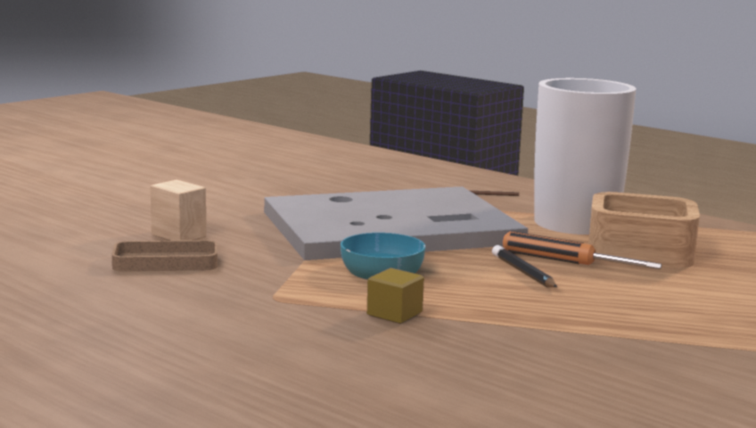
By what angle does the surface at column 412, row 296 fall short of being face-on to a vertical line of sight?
~90 degrees.
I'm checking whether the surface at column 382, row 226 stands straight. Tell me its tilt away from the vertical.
~90 degrees.
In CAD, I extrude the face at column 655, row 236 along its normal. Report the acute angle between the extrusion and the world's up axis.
~90 degrees.
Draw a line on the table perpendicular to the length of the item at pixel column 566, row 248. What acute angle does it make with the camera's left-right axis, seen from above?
~64 degrees.
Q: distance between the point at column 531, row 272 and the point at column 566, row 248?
~0.05 metres.
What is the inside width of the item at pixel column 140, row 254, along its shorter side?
~0.03 metres.
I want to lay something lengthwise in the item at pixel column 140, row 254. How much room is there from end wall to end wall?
~0.07 metres.
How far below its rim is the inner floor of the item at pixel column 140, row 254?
~0.01 metres.
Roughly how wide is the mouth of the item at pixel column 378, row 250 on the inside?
~0.06 metres.
